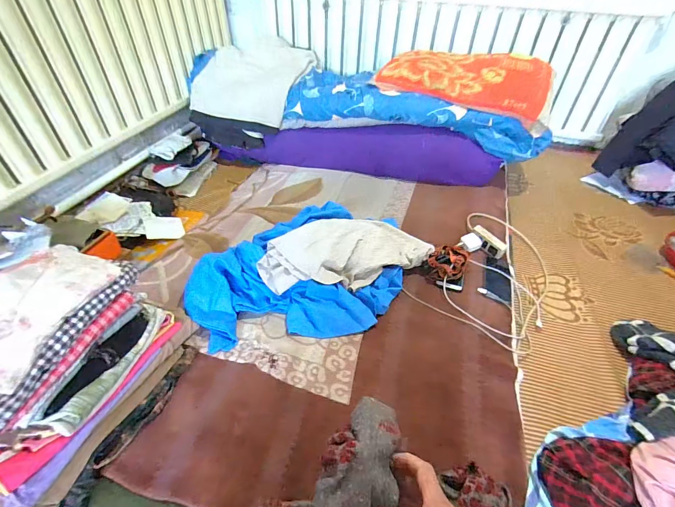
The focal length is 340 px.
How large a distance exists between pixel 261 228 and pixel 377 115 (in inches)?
25.48

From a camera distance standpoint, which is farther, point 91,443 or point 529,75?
point 529,75

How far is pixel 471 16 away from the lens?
1496 millimetres

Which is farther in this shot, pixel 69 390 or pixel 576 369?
pixel 576 369

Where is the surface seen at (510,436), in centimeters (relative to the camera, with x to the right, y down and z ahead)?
(34.3, 36.2, 67.5)

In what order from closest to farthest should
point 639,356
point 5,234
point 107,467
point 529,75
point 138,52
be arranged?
1. point 107,467
2. point 639,356
3. point 5,234
4. point 529,75
5. point 138,52

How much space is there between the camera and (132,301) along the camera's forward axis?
72.6cm

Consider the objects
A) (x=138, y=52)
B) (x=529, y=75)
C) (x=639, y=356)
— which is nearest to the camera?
(x=639, y=356)

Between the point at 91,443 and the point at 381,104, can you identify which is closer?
the point at 91,443

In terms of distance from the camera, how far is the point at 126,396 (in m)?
0.663

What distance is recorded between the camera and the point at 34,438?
0.562 m

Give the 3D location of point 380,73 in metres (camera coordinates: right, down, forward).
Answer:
(0.169, -0.712, 1.348)

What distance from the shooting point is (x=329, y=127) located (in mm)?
1452

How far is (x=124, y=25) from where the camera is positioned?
49.24 inches

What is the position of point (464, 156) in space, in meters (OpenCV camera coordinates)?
(0.543, -0.413, 1.453)

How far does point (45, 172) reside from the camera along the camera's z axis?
1.063m

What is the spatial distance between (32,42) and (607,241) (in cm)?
190.3

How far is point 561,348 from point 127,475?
0.986 m

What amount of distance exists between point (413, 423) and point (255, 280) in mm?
508

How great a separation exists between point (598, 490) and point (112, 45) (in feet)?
5.956

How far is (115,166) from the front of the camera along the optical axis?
1.375m

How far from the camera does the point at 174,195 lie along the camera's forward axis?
4.513ft

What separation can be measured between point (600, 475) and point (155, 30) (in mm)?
1934
